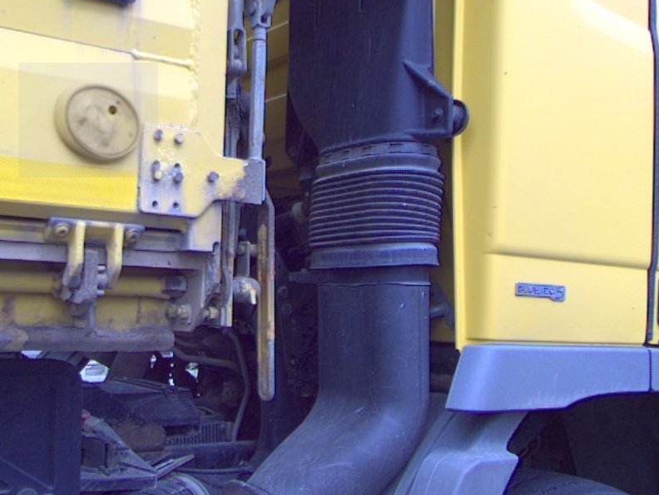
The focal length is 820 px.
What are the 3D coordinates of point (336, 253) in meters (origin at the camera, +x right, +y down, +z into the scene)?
(0.01, 0.01, 1.67)

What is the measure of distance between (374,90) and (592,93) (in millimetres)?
409

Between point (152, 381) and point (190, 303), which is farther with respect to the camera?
point (152, 381)

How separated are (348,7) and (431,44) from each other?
8.3 inches

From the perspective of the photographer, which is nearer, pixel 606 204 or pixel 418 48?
pixel 418 48

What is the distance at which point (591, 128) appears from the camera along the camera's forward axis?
5.66 feet

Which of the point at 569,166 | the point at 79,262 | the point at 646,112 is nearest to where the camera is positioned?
the point at 79,262

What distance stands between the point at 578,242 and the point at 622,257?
0.26 meters

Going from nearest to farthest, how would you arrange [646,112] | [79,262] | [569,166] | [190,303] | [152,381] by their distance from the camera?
[79,262]
[569,166]
[646,112]
[190,303]
[152,381]

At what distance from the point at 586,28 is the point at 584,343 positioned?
2.03 feet

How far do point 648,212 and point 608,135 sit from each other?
0.36 meters

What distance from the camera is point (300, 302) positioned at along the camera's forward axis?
6.39 ft

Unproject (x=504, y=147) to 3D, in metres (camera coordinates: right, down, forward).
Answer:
(0.30, -0.17, 1.55)

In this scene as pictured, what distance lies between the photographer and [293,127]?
2131 mm

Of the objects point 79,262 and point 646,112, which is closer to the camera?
point 79,262

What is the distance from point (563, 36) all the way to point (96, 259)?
1.07 m

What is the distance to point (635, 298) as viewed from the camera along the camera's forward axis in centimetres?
195

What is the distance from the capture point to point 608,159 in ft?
5.96

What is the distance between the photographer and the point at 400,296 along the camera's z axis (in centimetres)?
164

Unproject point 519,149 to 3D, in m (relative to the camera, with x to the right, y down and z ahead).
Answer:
(0.36, -0.18, 1.72)

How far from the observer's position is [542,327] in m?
1.69

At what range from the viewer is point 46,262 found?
3.44ft

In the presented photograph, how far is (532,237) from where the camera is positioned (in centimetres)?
163
